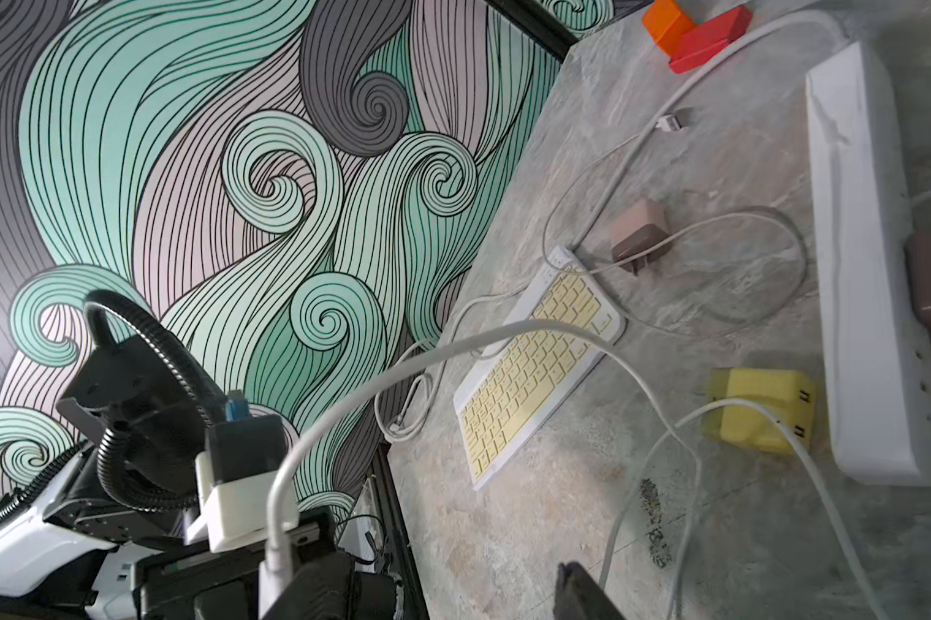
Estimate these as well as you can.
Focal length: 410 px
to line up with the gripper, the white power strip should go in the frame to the left.
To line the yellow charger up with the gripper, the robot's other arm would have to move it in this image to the left.
